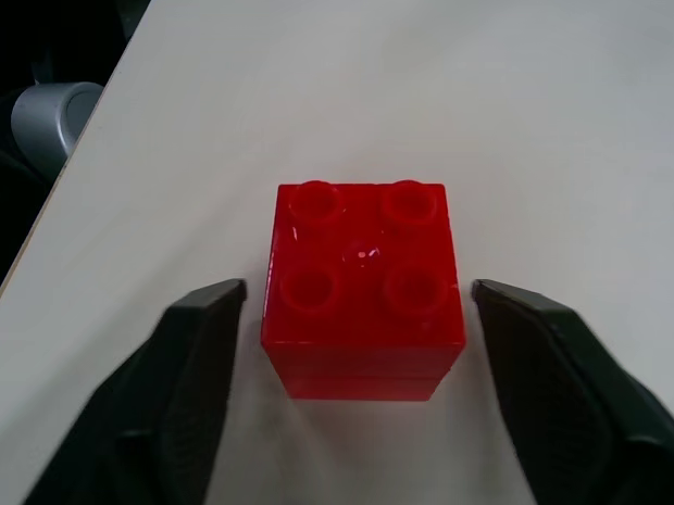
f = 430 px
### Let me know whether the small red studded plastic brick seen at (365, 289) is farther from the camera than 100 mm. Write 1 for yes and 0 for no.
0

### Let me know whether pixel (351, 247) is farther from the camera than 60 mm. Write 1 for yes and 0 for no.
1

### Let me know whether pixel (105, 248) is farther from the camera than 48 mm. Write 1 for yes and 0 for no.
1

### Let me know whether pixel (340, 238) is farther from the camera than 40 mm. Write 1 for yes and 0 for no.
1

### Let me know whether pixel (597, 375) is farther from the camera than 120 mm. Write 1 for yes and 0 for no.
0

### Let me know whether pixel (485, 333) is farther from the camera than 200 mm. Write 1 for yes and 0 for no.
0

